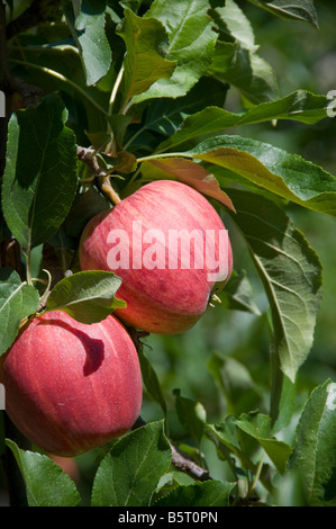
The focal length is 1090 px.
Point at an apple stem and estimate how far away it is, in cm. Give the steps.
Pixel: (98, 173)
Edges: (79, 145), (117, 203)
Span in the image = sqrt((117 - 79)^2 + (203 - 145)^2) = 69 px
Physical span: about 3.4 cm
Distance from the camera = focal length * physical span / span in the image = 1090 * 3.4 / 69 = 53.7 cm
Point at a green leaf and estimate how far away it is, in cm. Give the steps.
Pixel: (281, 275)
Edges: (256, 194), (306, 358)
Span in the image = sqrt((306 - 256)^2 + (358 - 194)^2) = 171 px
Physical span: about 9.1 cm
Distance from the camera = focal length * physical span / span in the image = 1090 * 9.1 / 171 = 58.0 cm
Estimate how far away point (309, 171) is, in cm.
52.2
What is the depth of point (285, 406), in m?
0.635
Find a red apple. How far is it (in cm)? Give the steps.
Pixel: (160, 254)
Edges: (136, 191), (189, 328)
Span in the image = sqrt((189 - 136)^2 + (328 - 191)^2) = 147 px
Physical span: about 6.8 cm
Distance from the camera = focal length * physical span / span in the image = 1090 * 6.8 / 147 = 50.4 cm
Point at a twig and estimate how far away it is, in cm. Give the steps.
Pixel: (181, 459)
Edges: (136, 421), (206, 480)
Span in the image = sqrt((206 - 136)^2 + (480 - 421)^2) = 92 px
Physical span: about 4.9 cm
Distance from the camera = focal length * physical span / span in the image = 1090 * 4.9 / 92 = 58.1 cm
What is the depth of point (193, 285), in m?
0.511
